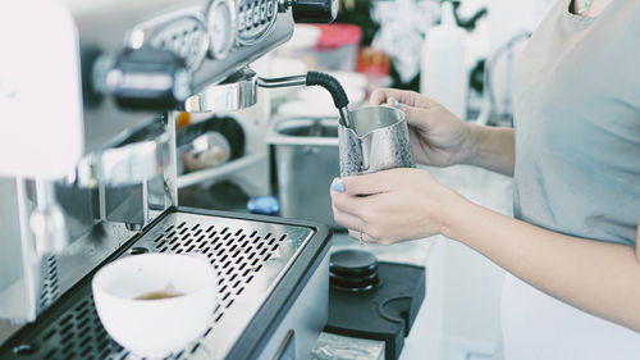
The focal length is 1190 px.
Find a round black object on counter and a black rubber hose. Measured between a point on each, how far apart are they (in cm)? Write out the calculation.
Round black object on counter: pixel (353, 269), depth ~ 150.0 cm
Black rubber hose: pixel (330, 87), depth ~ 120.1 cm
Offset in the image plane ~ 20.8 cm
Depth offset = 150.0 - 120.1 = 29.9 cm
Total distance = sqrt(offset in the image plane**2 + depth offset**2) = sqrt(20.8**2 + 29.9**2) = 36.4 cm
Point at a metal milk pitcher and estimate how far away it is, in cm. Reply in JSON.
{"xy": [374, 141], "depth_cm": 122.2}
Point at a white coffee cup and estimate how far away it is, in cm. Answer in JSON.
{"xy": [155, 313], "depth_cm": 101.5}
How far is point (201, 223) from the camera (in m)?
1.312
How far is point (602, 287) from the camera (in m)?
1.182
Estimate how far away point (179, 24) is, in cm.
96.8
